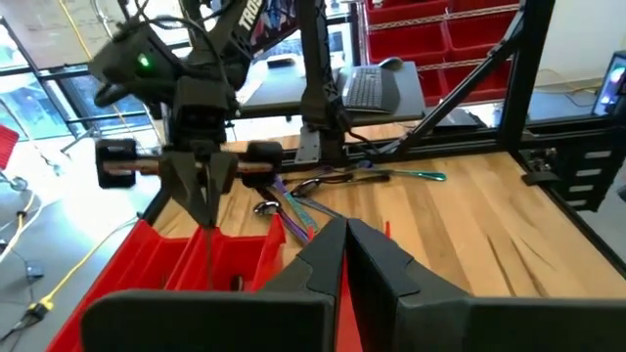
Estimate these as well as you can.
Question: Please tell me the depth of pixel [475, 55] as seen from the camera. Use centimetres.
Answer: It's 218.6 cm away.

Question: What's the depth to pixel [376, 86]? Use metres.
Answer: 1.223 m, roughly.

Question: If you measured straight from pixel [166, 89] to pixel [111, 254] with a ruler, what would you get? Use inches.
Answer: My estimate is 87.0 in.

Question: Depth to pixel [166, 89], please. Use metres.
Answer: Estimated at 0.339 m.

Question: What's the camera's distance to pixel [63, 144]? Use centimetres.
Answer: Estimated at 351.4 cm.

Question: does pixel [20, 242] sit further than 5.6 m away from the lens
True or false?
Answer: false

